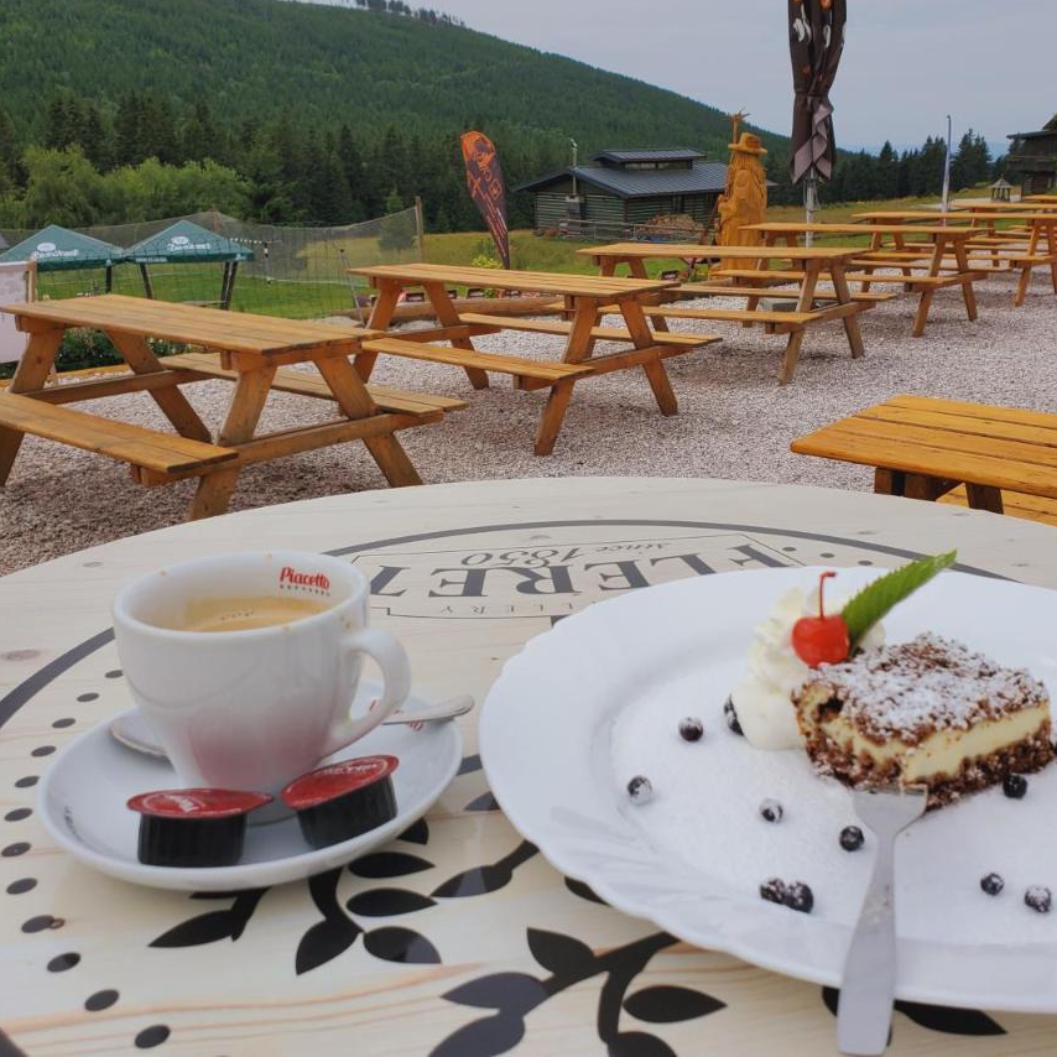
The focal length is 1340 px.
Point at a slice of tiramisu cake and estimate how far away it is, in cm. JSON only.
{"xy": [923, 718], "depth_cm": 46.4}
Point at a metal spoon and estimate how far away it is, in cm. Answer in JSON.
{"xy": [146, 740], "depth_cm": 48.9}
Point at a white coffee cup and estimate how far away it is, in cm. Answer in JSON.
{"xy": [253, 670], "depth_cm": 43.1}
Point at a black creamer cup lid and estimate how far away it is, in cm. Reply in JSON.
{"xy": [198, 803], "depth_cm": 44.1}
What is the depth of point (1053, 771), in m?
0.478
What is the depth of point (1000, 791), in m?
0.466
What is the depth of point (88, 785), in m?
0.465
